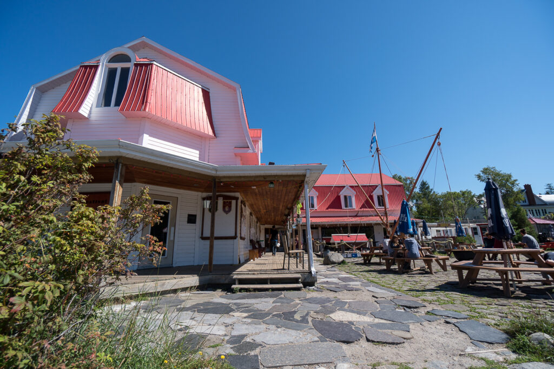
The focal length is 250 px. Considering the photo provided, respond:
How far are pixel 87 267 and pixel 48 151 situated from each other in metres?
1.13

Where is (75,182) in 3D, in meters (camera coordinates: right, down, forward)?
(-2.06, -0.02, 2.51)

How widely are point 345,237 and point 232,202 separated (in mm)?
12037

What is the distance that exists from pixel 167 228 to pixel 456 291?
8556mm

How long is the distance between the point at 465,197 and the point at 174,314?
5913cm

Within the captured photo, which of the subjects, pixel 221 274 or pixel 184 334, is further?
pixel 221 274

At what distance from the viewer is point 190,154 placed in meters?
9.21

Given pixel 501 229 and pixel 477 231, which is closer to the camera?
pixel 501 229

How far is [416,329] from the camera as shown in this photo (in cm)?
342

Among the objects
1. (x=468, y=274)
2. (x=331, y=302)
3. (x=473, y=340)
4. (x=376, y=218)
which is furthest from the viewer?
(x=376, y=218)

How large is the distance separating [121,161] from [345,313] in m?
5.73

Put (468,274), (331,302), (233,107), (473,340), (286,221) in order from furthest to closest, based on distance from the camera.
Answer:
(286,221) > (233,107) > (468,274) > (331,302) > (473,340)

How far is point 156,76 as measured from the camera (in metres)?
9.00

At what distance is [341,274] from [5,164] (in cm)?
917

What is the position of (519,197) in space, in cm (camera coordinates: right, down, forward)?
(3923, 206, 3975)

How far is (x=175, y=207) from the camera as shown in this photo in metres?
8.95

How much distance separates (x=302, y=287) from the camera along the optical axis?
6344 mm

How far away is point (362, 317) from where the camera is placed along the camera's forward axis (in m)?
3.97

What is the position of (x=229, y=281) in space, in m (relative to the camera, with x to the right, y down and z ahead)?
(-1.29, 2.62, 6.64)

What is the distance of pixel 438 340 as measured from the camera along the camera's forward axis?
3.04 meters

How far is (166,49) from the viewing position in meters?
10.1

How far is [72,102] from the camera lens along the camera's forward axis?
26.8ft
